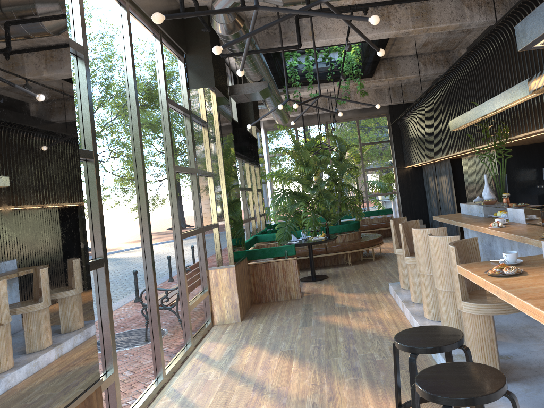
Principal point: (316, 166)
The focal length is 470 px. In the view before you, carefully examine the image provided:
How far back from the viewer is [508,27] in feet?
19.8

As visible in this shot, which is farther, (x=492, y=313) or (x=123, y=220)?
(x=123, y=220)

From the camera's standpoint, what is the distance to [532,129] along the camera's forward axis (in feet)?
18.9

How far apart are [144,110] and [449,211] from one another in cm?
872

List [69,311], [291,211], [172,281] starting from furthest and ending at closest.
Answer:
[291,211], [172,281], [69,311]

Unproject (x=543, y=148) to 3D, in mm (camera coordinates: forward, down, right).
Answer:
(8413, -317, 4034)

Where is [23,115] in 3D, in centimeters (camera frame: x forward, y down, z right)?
(216, -23, -134)

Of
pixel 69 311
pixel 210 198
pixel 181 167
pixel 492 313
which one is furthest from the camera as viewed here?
pixel 210 198

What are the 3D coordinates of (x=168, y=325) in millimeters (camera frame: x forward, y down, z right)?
(4900, 1658, -1544)

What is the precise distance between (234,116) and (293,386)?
6.80 metres

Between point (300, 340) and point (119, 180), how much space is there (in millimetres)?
2677

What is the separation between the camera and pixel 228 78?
9.96 meters

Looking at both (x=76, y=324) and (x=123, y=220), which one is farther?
(x=123, y=220)

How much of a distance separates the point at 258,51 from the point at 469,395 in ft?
14.0

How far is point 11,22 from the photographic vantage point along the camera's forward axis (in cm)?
215

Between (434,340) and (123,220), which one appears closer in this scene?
(434,340)

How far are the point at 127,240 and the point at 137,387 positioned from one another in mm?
1242

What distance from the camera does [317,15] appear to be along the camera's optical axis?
2.96 meters

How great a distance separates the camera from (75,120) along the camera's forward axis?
262 cm

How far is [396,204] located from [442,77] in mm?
6501

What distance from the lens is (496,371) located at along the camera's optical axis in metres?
2.22

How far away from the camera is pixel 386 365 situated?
169 inches

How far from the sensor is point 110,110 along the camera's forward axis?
4.12 meters
